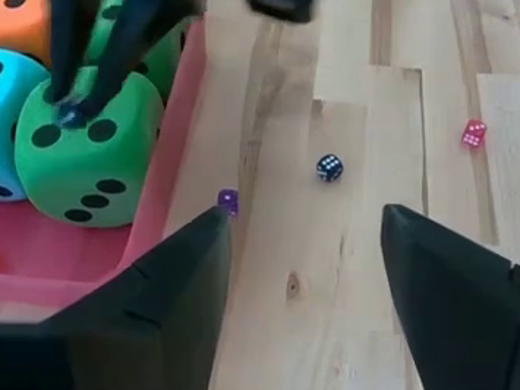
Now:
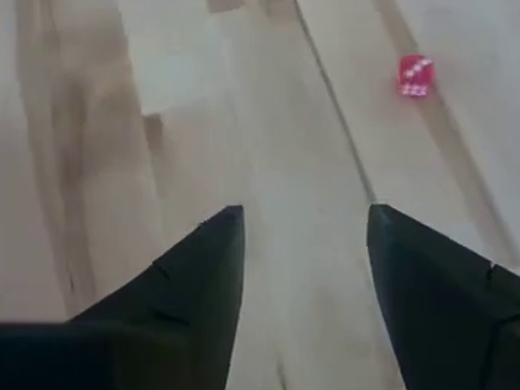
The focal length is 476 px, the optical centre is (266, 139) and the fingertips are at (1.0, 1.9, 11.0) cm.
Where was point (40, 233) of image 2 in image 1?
[236, 132]
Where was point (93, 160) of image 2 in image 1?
[278, 109]
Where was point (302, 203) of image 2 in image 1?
[387, 172]
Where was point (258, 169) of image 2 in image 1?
[368, 147]
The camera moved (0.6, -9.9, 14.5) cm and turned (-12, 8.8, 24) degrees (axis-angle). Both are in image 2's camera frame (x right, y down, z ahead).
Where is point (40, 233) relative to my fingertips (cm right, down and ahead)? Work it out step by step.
In image 1: (236, 132)
Lens distortion: small
With the camera's turn undone = (236, 132) rotated by (12, -8.8, -24) degrees = (140, 61)
Disparity in y = 61 - 233 = -172 px
Pixels from centre = 61 - 139 = -78 px
Depth = (focal length · move down - pixels from centre · move ahead) / disparity = (476 · (-9.9) - (-78) · 14.5) / (-172) = (-4712.4 - (-1131)) / (-172) = -3581.4 / (-172) = 20.8 cm
Right of the camera = (x - centre x) · depth / focal length = (40 - 266) · 20.8 / 476 = -9.9 cm
Down from the camera = (y - centre y) · depth / focal length = (233 - 139) · 20.8 / 476 = 4.1 cm
From the fingertips = (right, down, depth) - fingertips = (-9.9, 4.1, 20.8) - (1.0, 1.9, 11.0) = (-10.9, 2.2, 9.8) cm
Between the fingers? no
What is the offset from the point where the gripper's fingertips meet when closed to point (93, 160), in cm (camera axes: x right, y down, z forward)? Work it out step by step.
In image 1: (278, 109)
Lens distortion: small
With the camera's turn undone = (278, 109) rotated by (12, -8.8, -24) degrees = (170, 21)
Disparity in y = 21 - 160 = -139 px
Pixels from centre = 21 - 139 = -118 px
Depth = (focal length · move down - pixels from centre · move ahead) / disparity = (476 · (-9.9) - (-118) · 14.5) / (-139) = (-4712.4 - (-1711)) / (-139) = -3001.4 / (-139) = 21.6 cm
Right of the camera = (x - centre x) · depth / focal length = (93 - 266) · 21.6 / 476 = -7.9 cm
Down from the camera = (y - centre y) · depth / focal length = (160 - 139) · 21.6 / 476 = 1.0 cm
From the fingertips = (right, down, depth) - fingertips = (-7.9, 1.0, 21.6) - (1.0, 1.9, 11.0) = (-8.9, -0.9, 10.6) cm
Between the fingers? no
